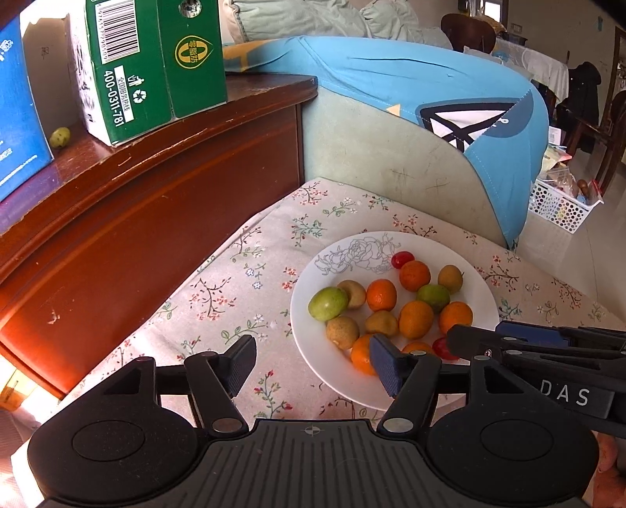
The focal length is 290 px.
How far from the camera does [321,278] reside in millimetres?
292

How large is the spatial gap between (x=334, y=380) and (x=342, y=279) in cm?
11.0

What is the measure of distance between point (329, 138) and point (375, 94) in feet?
0.334

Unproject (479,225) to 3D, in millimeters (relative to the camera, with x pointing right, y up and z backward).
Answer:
(209, 56, -325)

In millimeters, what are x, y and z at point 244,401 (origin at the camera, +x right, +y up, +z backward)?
(-57, -109, -219)

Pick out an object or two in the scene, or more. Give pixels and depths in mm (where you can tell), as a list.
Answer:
- small green fruit (59, 136)
- dark wooden cabinet (156, 203): 242 mm
- white basket (563, 203)
- white plate (313, 324): 255 mm
- green carton (153, 63): 154 mm

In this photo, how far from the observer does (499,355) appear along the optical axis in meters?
0.123

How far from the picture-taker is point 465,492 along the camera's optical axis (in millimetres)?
37

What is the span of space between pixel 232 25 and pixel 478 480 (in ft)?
2.198

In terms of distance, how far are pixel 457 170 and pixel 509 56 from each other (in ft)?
6.933

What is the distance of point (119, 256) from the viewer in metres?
0.228

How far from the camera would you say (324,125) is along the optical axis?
372 mm

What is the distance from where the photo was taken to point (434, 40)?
1.057m

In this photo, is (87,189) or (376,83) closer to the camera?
(87,189)

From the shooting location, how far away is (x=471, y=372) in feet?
0.265

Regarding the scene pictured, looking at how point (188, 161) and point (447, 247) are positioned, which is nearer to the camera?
point (188, 161)

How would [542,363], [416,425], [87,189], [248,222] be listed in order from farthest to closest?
[248,222], [87,189], [542,363], [416,425]

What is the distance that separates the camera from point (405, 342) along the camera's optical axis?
23.9 centimetres
